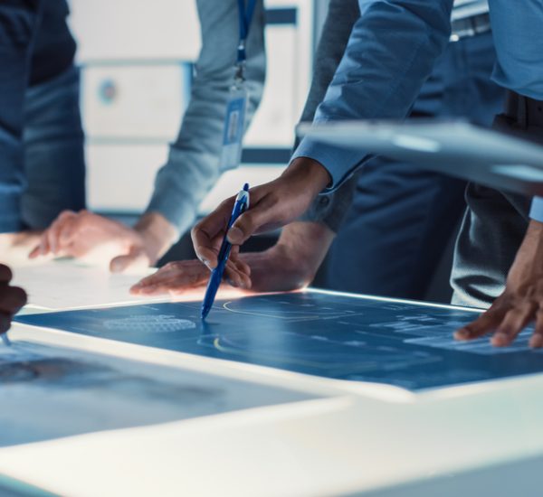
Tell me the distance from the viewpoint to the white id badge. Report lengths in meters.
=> 1.62
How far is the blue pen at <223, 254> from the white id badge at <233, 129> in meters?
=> 0.38
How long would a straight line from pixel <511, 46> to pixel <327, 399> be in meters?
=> 0.52
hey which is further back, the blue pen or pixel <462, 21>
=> pixel <462, 21>
